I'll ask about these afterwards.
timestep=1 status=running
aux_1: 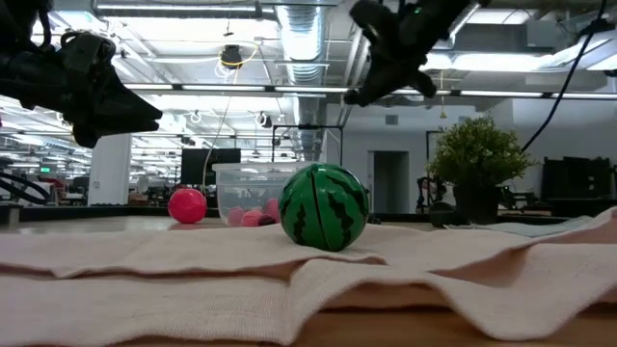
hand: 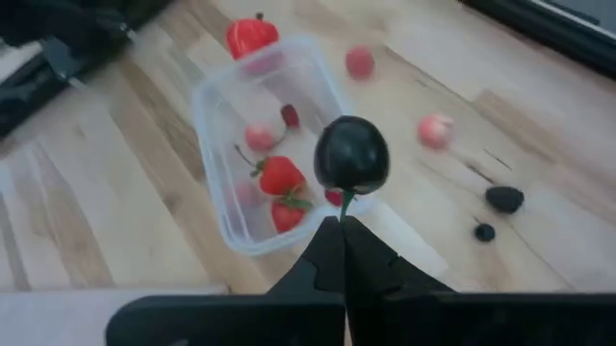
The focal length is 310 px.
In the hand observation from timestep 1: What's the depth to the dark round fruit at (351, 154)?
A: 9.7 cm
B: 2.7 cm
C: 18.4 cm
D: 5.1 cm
A: 9.7 cm
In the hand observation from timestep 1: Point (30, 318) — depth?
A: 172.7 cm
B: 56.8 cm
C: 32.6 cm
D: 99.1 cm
C: 32.6 cm
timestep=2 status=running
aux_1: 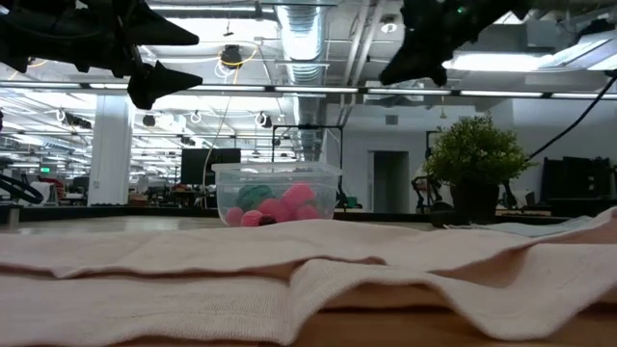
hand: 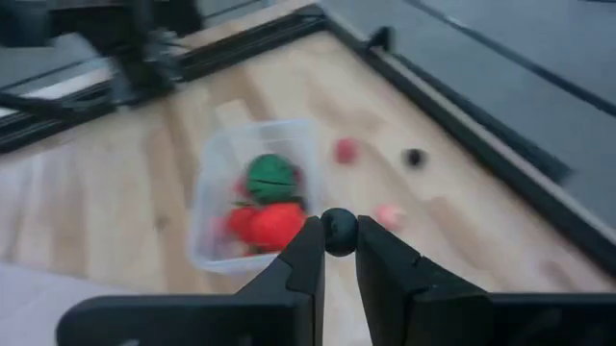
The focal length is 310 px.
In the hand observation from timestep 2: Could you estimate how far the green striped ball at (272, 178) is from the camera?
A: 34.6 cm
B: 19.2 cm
A: 34.6 cm
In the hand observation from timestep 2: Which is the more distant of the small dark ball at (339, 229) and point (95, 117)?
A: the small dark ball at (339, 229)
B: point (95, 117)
B: point (95, 117)
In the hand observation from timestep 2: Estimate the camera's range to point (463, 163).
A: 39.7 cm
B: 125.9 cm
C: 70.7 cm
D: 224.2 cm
A: 39.7 cm
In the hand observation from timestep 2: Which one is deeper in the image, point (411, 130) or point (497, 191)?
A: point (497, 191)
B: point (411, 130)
B: point (411, 130)
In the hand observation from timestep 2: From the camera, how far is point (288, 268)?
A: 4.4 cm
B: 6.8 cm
B: 6.8 cm
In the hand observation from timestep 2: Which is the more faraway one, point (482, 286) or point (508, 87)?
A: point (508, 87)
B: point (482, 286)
A: point (508, 87)
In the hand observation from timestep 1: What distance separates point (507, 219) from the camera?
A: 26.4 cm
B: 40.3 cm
A: 26.4 cm
